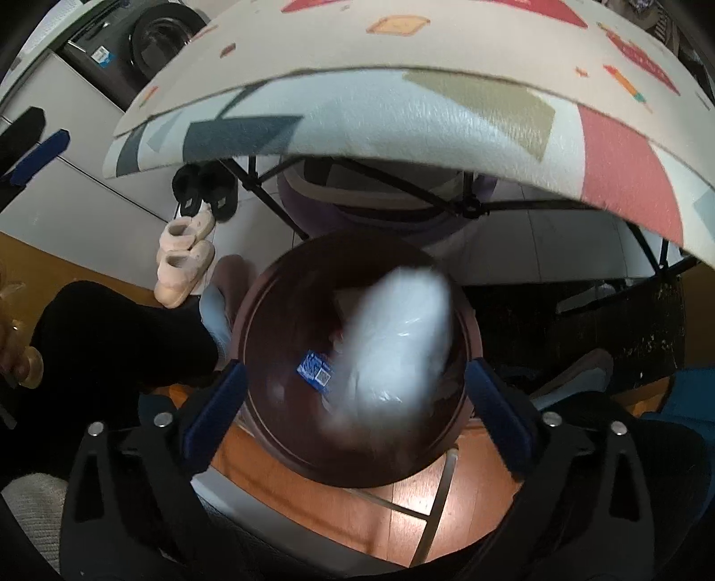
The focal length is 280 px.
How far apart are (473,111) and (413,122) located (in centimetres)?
3.2

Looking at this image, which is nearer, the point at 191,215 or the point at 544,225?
the point at 544,225

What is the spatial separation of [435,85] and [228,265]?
0.677 meters

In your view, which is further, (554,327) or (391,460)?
(554,327)

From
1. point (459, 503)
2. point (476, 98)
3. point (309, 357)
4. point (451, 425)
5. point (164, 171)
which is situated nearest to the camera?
point (476, 98)

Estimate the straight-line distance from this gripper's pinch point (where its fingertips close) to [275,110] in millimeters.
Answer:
157

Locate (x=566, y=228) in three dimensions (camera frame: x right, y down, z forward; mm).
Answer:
(515, -144, 526)

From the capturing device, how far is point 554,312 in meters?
0.505

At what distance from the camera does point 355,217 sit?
0.555 m

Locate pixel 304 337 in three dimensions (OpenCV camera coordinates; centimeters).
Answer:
(-8.0, 7.7, 40.7)

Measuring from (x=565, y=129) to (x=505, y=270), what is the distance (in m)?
0.510

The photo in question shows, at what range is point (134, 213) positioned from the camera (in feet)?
2.216

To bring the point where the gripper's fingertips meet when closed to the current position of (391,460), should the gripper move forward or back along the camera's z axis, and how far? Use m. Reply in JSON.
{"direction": "forward", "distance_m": 0.104}

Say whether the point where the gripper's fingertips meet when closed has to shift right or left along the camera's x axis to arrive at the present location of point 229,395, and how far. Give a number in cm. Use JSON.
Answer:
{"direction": "left", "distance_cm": 5.0}

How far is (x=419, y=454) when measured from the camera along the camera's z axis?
0.713ft

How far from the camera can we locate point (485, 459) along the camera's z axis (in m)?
0.455

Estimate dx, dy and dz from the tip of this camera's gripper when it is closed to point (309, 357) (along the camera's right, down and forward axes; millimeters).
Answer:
(-73, 69, 266)

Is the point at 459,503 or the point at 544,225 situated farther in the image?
the point at 544,225

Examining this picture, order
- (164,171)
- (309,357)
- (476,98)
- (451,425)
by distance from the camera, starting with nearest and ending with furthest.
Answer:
(476,98) → (451,425) → (309,357) → (164,171)

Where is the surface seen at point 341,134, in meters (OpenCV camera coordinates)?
(-0.008, -0.080, 0.129)

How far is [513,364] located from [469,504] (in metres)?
0.336

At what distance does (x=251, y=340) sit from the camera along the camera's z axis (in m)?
0.293

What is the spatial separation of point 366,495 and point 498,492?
1.018 ft

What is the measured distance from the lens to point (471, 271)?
570 mm

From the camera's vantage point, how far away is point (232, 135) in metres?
0.151

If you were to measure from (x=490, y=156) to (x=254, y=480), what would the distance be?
796mm

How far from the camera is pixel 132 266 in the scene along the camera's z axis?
2.229 ft
